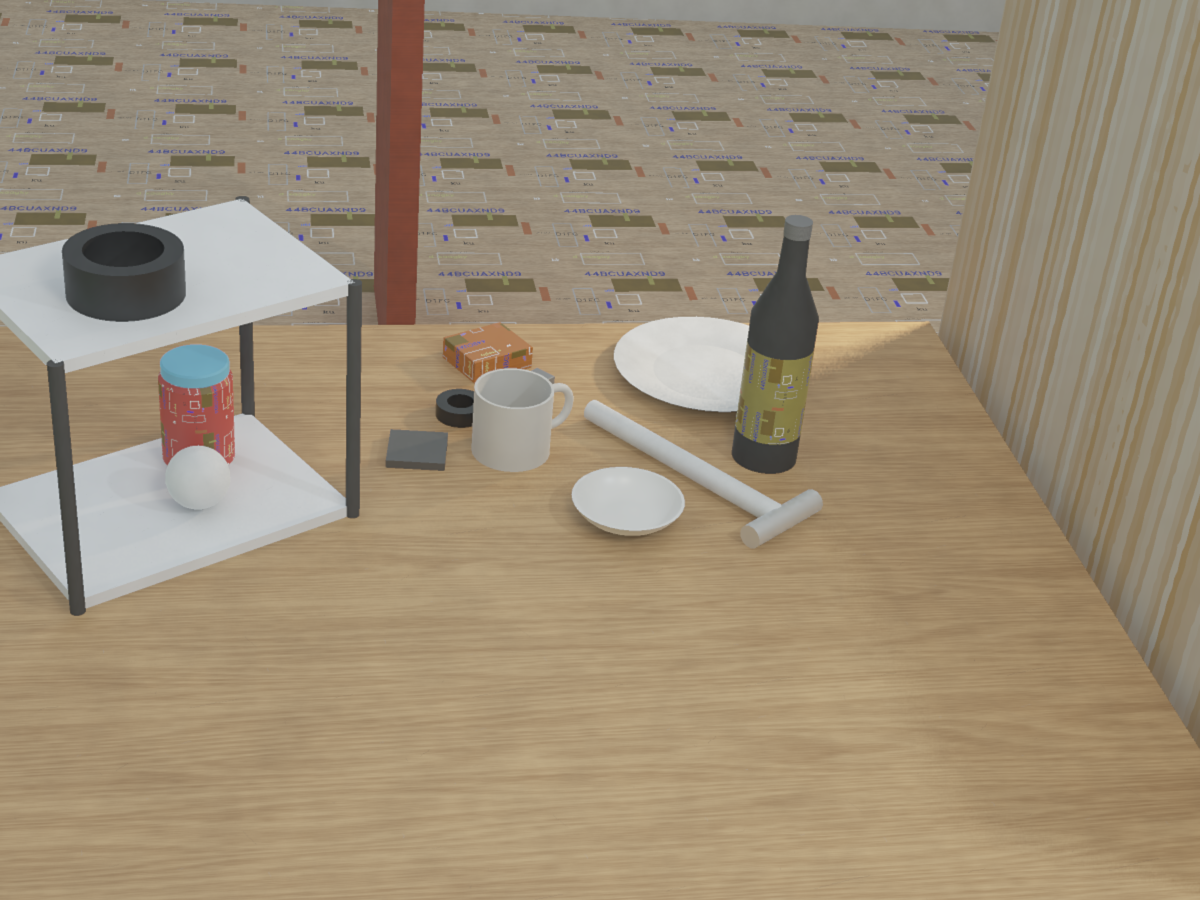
- How far into the scene is the jar at (196, 401), counting from the camera, in centimeters? Say it as you would aloud.
- one hundred ninety-three centimetres
- For this image, is the spot at pixel (181, 526) less than 100 centimetres away from the camera?
- no
- Pick the nearer of the tile at (417, 450) and the spot at pixel (32, 281).
- the spot at pixel (32, 281)
- 300 centimetres: is the mug at (515, 418) farther than that from the camera?
- no
- Give me the range from the camera to the ball at (197, 477). Report lengths in centimeters. Say it as you would aloud.
- one hundred eighty-nine centimetres
